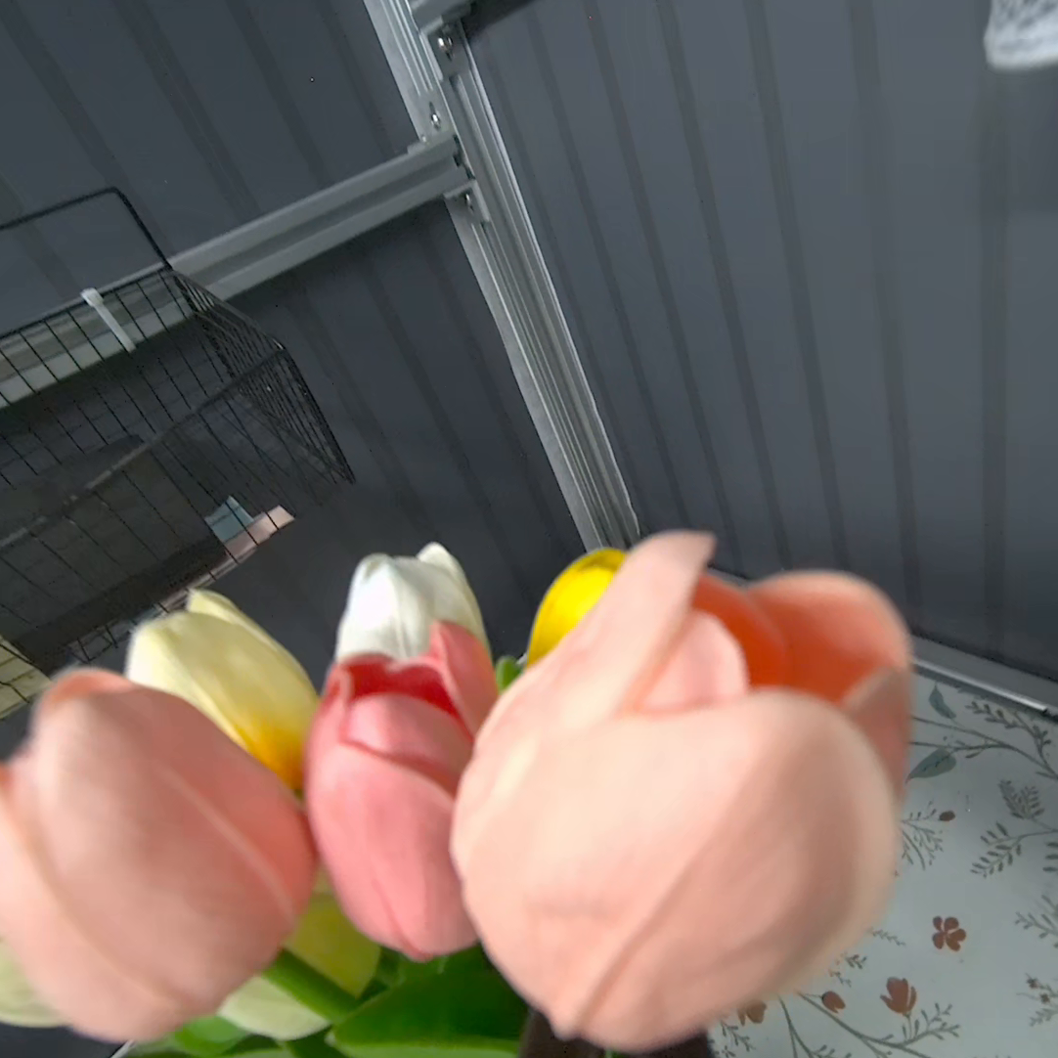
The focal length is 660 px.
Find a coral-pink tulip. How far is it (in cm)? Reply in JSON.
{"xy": [127, 849], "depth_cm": 7.7}
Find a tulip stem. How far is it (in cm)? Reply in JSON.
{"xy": [303, 975], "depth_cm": 10.3}
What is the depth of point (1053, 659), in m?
0.42
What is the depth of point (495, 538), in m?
0.61
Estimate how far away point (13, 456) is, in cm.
37.8
